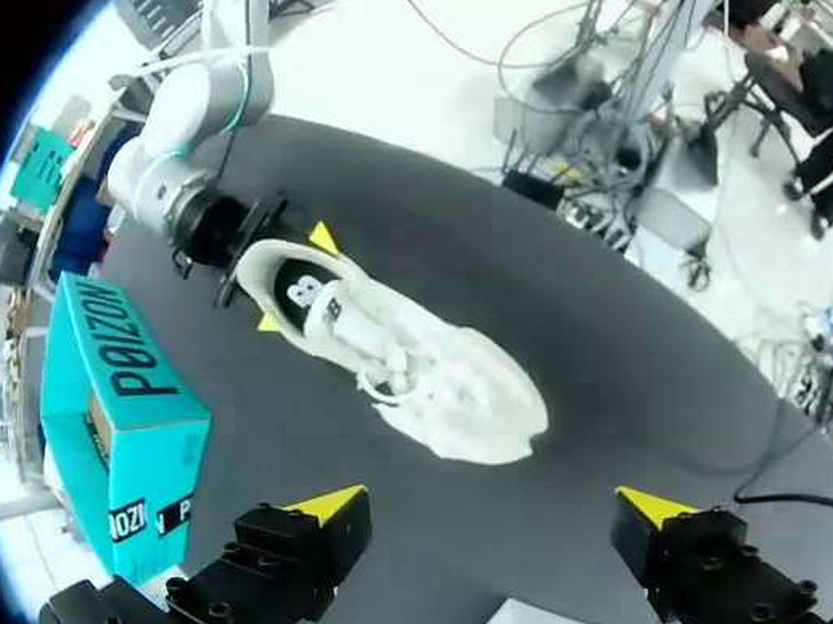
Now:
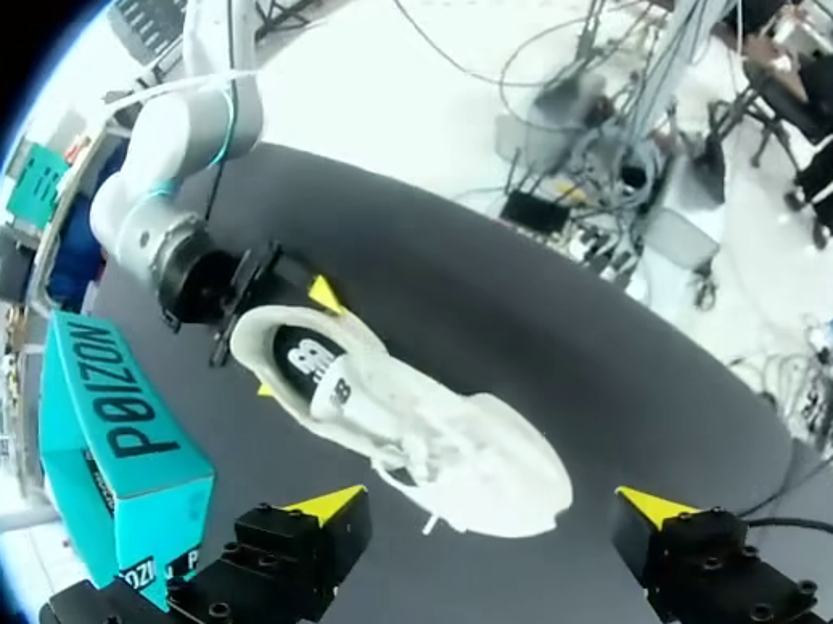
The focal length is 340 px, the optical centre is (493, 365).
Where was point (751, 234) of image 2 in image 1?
[747, 220]
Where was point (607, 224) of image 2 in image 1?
[600, 203]
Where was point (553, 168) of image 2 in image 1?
[550, 148]
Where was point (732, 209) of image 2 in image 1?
[727, 194]
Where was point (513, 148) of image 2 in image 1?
[510, 129]
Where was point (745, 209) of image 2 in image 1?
[741, 196]
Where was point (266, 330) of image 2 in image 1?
[270, 262]
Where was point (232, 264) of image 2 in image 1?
[241, 214]
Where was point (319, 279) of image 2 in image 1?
[319, 224]
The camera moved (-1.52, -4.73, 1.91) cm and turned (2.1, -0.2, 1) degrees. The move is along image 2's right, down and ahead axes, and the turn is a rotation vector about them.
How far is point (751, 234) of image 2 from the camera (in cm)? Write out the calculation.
Match in image 1: (747, 220)
Lens distortion: too large to triangulate
Depth by eye ≈ 112.7 cm
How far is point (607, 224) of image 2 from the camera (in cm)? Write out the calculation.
Match in image 1: (600, 203)
Lens distortion: too large to triangulate
Depth by eye ≈ 97.8 cm
